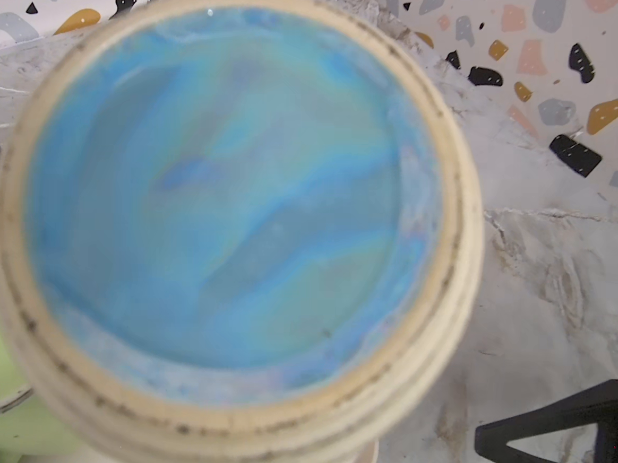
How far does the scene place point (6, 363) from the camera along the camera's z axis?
0.420 feet

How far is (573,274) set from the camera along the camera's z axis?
394 millimetres

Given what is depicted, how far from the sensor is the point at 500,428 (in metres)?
0.211

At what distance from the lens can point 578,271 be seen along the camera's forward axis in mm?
399

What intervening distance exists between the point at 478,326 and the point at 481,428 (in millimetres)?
129

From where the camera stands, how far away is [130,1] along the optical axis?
1.410 feet

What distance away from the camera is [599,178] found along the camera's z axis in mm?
520

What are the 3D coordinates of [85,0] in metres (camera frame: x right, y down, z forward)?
(-0.262, -0.253, 0.392)

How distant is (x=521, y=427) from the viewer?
210 mm

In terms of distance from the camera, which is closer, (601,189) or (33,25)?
(33,25)

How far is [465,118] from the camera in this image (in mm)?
470

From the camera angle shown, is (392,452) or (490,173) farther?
(490,173)

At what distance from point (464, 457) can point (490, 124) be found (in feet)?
1.147

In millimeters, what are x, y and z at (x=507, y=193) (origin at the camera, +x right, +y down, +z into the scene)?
(202, -35, 426)

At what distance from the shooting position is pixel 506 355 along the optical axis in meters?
0.329

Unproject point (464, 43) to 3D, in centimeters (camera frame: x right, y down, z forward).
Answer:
(20.6, -24.2, 56.3)

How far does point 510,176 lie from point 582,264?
0.344 ft

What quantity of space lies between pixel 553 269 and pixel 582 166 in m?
0.202

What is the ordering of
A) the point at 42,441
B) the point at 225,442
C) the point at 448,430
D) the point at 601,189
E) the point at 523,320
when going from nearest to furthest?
the point at 225,442
the point at 42,441
the point at 448,430
the point at 523,320
the point at 601,189

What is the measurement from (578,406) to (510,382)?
115mm

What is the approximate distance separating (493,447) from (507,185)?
0.289 metres

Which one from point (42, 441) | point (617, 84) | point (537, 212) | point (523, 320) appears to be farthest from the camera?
point (617, 84)
